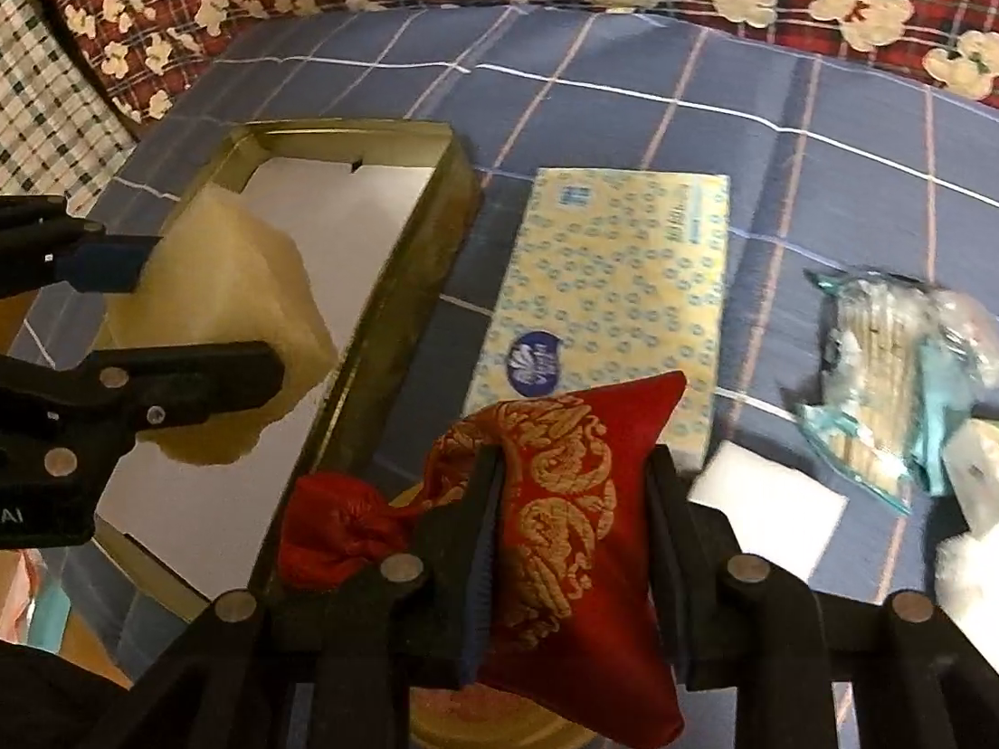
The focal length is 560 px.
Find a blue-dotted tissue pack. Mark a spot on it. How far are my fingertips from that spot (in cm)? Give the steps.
Where the fingertips would meet: pixel (572, 470), depth ≈ 12.9 cm
Blue-dotted tissue pack: pixel (619, 260), depth ≈ 22.7 cm
Forward = object depth - fingertip depth = 22.7 - 12.9 = 9.8 cm
Right of the fingertips ≈ 2.0 cm
Down from the fingertips ≈ -6.0 cm
Straight-line distance = √(forward² + right² + down²) = √(9.8² + 2.0² + (-6.0)²) = 11.7 cm
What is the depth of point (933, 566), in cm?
19.3
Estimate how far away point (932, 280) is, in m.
0.262
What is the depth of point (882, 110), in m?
0.327
